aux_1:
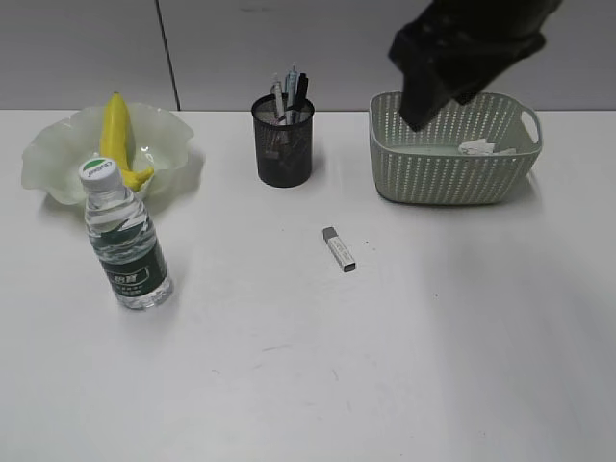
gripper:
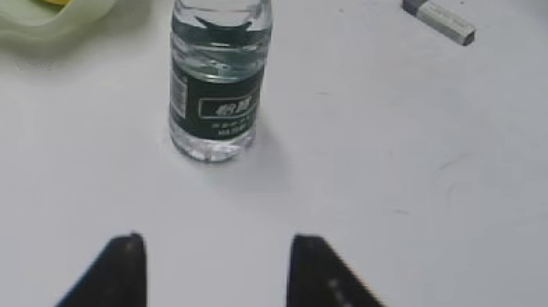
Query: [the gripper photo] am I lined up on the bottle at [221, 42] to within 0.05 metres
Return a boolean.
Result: True
